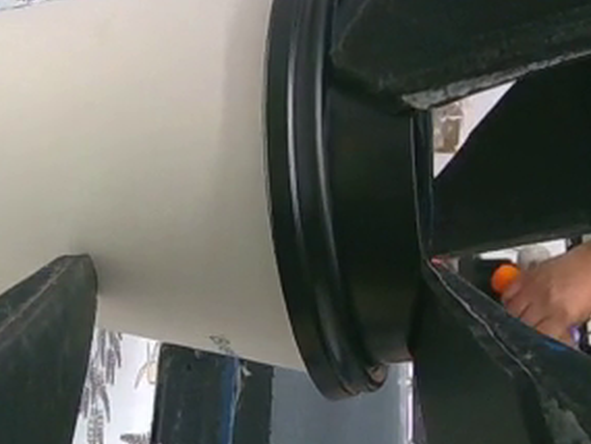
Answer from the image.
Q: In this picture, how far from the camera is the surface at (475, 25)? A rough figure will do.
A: The surface at (475, 25) sits about 12 centimeters away.
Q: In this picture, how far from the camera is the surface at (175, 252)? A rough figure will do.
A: The surface at (175, 252) sits about 14 centimeters away.
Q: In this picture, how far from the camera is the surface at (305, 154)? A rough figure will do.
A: The surface at (305, 154) sits about 12 centimeters away.
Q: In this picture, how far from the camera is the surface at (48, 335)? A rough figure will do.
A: The surface at (48, 335) sits about 12 centimeters away.
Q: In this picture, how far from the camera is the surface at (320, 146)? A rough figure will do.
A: The surface at (320, 146) sits about 12 centimeters away.
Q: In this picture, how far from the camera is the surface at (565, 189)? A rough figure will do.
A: The surface at (565, 189) sits about 19 centimeters away.
